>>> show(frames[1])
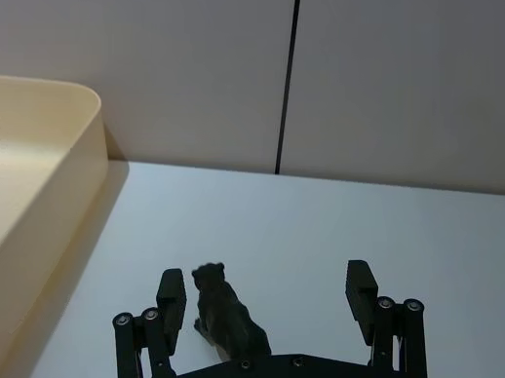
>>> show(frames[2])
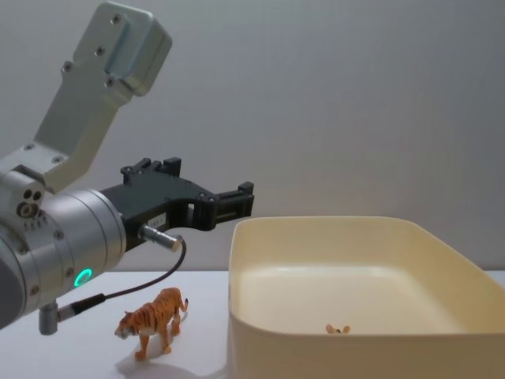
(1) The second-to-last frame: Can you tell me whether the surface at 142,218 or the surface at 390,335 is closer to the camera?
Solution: the surface at 390,335
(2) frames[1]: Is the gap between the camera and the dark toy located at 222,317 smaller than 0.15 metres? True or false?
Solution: false
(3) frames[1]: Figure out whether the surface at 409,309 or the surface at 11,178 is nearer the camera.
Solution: the surface at 409,309
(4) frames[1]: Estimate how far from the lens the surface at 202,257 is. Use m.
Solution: 0.320 metres
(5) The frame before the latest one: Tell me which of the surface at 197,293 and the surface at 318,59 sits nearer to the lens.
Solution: the surface at 197,293
